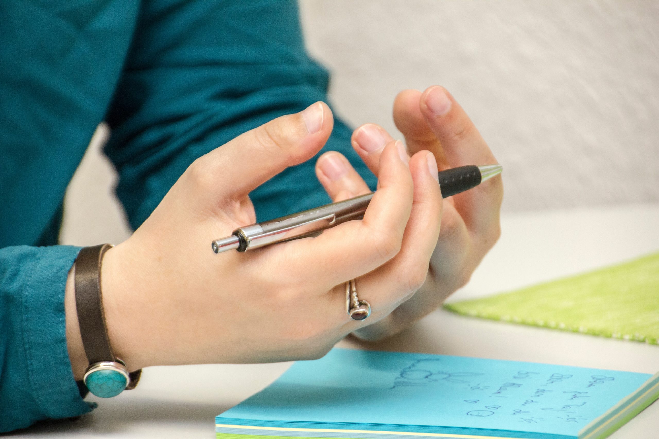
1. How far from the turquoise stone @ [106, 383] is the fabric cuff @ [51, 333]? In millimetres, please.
around 35 mm
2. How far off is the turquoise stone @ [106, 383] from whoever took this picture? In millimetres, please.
around 386 mm
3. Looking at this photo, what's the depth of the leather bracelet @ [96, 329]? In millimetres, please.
around 384 mm
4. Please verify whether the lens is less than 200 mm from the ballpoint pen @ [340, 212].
nope
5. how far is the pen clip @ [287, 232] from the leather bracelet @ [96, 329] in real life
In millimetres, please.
around 103 mm
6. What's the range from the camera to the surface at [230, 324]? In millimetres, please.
around 378 mm
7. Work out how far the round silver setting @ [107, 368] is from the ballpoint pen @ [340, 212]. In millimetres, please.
around 132 mm
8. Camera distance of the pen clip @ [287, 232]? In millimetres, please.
around 370 mm
